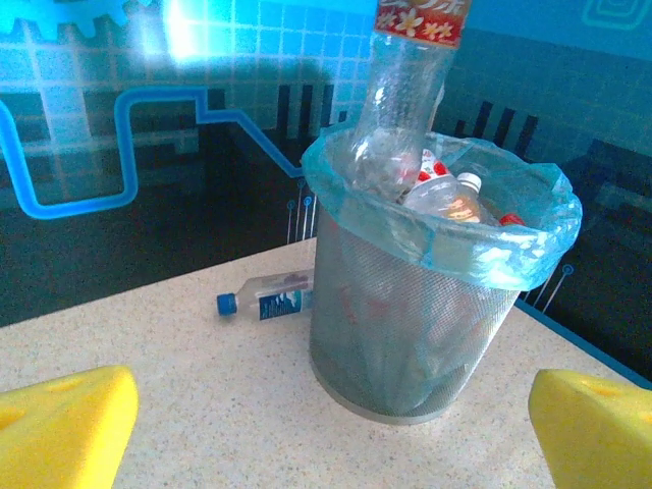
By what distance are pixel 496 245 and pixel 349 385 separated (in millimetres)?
250

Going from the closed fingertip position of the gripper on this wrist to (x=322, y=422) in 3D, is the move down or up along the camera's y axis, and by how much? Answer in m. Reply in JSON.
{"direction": "down", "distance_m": 0.173}

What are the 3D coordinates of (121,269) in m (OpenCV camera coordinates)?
(-0.299, 0.037, 0.577)

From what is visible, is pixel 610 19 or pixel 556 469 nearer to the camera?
pixel 556 469

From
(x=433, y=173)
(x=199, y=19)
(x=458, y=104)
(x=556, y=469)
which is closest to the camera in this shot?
(x=556, y=469)

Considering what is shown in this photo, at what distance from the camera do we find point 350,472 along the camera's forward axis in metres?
0.42

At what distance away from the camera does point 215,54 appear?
514 mm

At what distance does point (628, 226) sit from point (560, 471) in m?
0.64

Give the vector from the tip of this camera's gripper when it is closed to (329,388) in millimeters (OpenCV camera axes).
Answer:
(3, 144, 396)

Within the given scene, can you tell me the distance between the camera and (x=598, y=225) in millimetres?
608

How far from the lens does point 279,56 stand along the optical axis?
1.873 ft

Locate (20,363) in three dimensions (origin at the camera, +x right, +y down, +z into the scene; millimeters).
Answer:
(-366, 143, 470)

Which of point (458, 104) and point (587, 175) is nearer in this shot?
point (587, 175)

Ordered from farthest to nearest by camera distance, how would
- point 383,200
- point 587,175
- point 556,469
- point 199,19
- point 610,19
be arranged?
point 587,175 → point 610,19 → point 199,19 → point 383,200 → point 556,469

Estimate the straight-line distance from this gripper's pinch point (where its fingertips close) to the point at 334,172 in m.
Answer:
0.28

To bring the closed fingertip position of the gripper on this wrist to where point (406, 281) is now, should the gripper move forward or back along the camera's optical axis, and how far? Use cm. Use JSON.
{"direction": "forward", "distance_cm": 26.1}

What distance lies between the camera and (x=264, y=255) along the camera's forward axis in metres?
0.73

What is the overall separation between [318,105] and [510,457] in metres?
0.57

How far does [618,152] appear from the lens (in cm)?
56.6

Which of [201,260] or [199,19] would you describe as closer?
[199,19]

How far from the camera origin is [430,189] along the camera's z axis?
0.39 meters

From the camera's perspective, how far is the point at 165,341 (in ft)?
1.73

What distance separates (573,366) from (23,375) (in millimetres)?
738

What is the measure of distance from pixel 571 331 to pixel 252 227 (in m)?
0.58

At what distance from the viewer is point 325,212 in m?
0.40

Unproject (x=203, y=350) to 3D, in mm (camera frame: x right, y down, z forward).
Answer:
(-163, 142, 524)

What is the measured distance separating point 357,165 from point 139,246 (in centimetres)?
37.8
